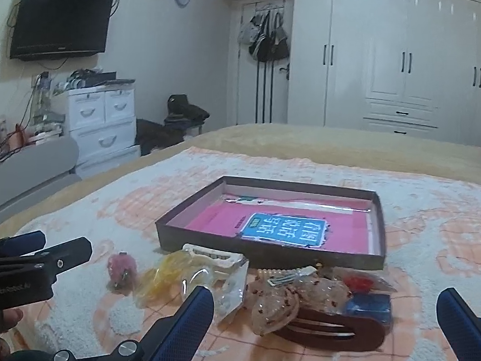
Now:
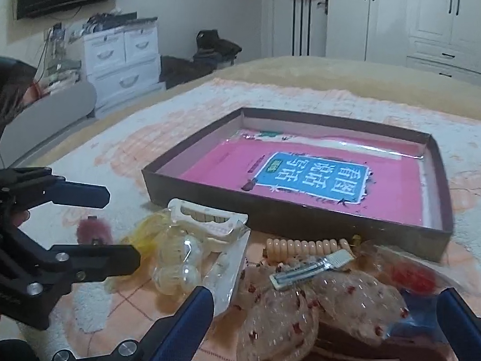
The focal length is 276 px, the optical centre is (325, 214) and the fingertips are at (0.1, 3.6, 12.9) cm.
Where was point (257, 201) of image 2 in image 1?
[248, 244]
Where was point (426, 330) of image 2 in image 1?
[369, 313]
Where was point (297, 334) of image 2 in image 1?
[287, 307]
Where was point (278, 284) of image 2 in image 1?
[273, 283]
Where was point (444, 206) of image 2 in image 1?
[382, 240]
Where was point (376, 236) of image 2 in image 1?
[332, 263]
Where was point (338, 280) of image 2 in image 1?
[308, 279]
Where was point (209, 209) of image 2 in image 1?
[214, 250]
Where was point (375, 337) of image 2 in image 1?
[334, 311]
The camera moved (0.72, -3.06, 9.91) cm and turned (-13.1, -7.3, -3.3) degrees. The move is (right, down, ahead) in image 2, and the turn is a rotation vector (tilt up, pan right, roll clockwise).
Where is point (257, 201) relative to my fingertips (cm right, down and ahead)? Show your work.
Same point in image 1: (248, 244)
Lens distortion: small
With the camera's turn undone = (248, 244) rotated by (13.1, 7.3, 3.3) degrees = (285, 177)
Parallax in x = 285 - 257 = 28 px
Pixels from centre = 285 - 325 = -40 px
Depth = (focal length * move right - pixels from centre * move ahead) / parallax = (276 * 0.72 - (-40) * 9.91) / 28 = (198.72 - (-396.4)) / 28 = 595.12 / 28 = 21.3 cm
Right of the camera = (x - centre x) * depth / focal length = (257 - 325) * 21.3 / 276 = -5.2 cm
Down from the camera = (y - centre y) * depth / focal length = (201 - 214) * 21.3 / 276 = -1.0 cm
From the fingertips = (right, down, depth) - fingertips = (-5.2, -1.0, 21.3) - (0.1, 3.6, 12.9) = (-5.3, -4.6, 8.4) cm
Would the fingertips close on that exact spot? no
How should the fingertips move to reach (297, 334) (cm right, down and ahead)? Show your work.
Same point in image 1: (287, 307)
Lens distortion: small
With the camera's turn undone = (287, 307) rotated by (13.1, 7.3, 3.3) degrees = (320, 239)
Parallax in y = 239 - 334 = -95 px
Pixels from centre = 239 - 214 = 25 px
Depth = (focal length * move down - pixels from centre * move ahead) / parallax = (276 * (-3.06) - 25 * 9.91) / (-95) = (-844.56 - 247.75) / (-95) = -1092.31 / (-95) = 11.5 cm
Right of the camera ≈ -1.3 cm
Down from the camera ≈ 5.4 cm
From the fingertips = (right, down, depth) - fingertips = (-1.3, 5.4, 11.5) - (0.1, 3.6, 12.9) = (-1.4, 1.8, -1.4) cm
Would the fingertips close on that exact spot? maybe
